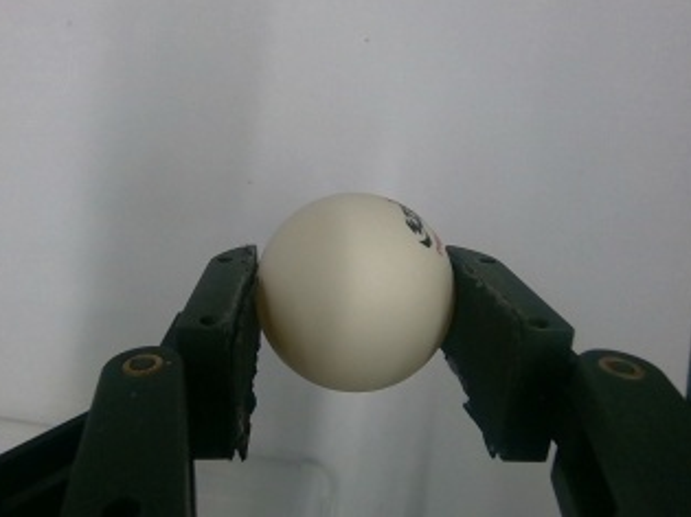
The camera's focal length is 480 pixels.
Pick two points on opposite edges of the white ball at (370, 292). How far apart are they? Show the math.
True size: about 3.3 cm
Endpoints: (257, 292), (452, 292)
Apparent size = 452 - 257 = 195 px
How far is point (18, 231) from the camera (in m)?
0.202
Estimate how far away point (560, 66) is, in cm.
18.2
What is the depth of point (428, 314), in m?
0.075
